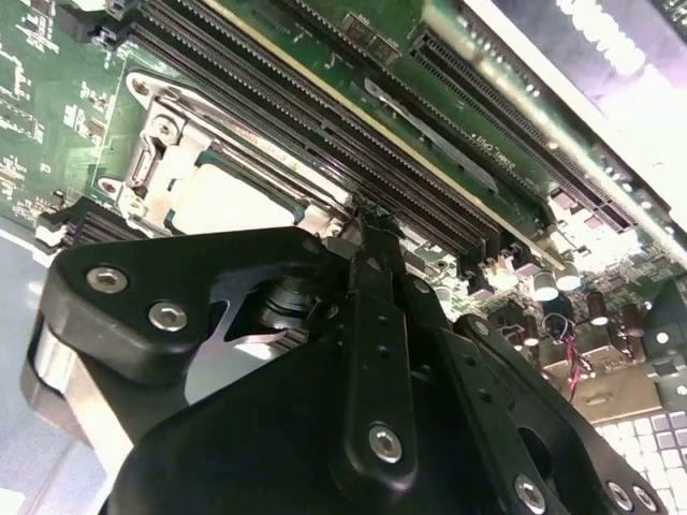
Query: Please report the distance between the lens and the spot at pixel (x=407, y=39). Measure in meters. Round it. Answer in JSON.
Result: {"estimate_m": 0.11}
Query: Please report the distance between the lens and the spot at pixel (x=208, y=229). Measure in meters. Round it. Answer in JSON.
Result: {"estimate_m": 0.17}
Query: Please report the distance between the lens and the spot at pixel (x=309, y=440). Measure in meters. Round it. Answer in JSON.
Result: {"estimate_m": 0.07}
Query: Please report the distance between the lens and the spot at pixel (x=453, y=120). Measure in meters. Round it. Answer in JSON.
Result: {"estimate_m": 0.13}
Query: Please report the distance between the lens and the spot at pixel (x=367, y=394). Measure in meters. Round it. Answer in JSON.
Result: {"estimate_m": 0.07}
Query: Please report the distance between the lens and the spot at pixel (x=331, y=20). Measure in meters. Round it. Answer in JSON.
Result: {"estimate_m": 0.11}
